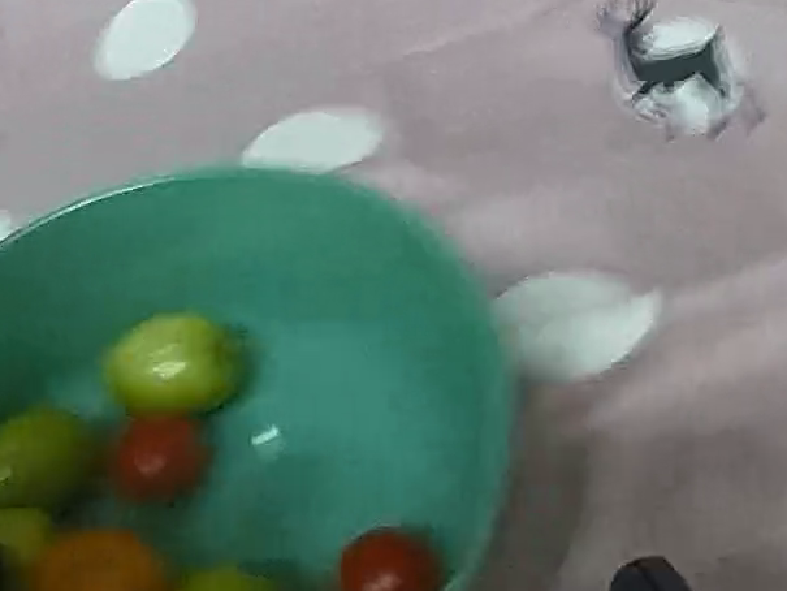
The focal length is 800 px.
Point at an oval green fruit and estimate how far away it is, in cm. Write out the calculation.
Pixel: (173, 365)
Opposite edges: (103, 364), (242, 364)
Apparent size = 242 - 103 = 139 px
Physical size: about 5.1 cm
Depth = focal length * physical size / apparent size = 800 * 5.1 / 139 = 29.4 cm
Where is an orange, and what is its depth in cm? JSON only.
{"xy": [100, 582], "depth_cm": 21.6}
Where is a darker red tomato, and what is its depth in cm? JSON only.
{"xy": [390, 570], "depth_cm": 20.8}
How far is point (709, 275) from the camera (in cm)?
27.5
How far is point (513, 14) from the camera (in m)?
0.417
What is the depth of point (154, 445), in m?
0.261
